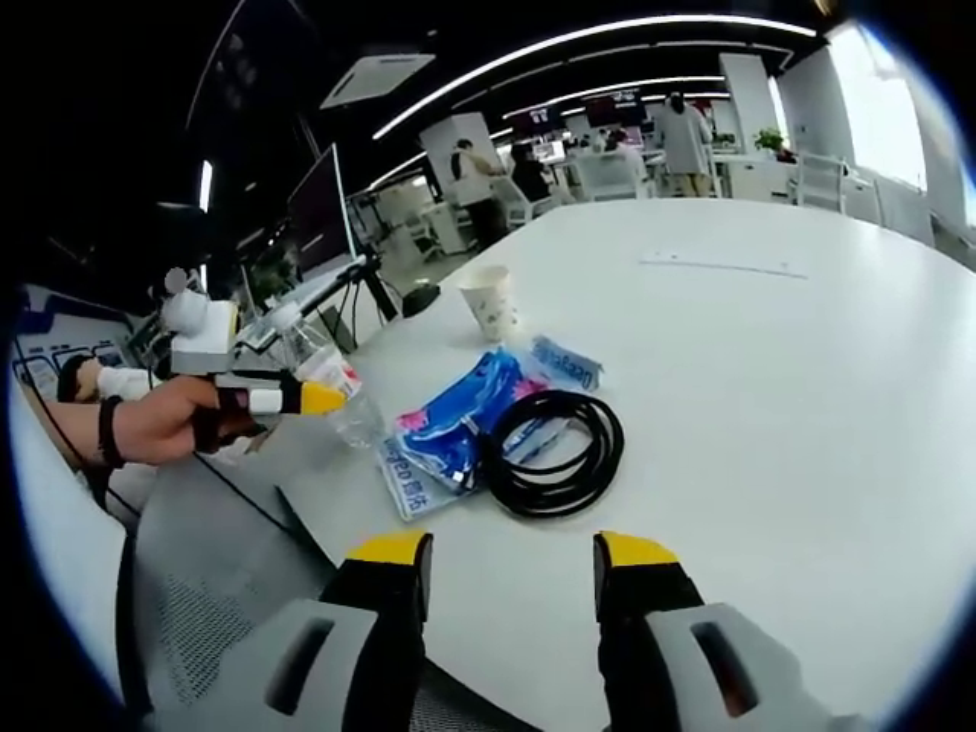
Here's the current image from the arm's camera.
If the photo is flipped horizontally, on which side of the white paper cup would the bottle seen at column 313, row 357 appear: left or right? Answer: right
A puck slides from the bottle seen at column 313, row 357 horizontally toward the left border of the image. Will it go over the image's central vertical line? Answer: no
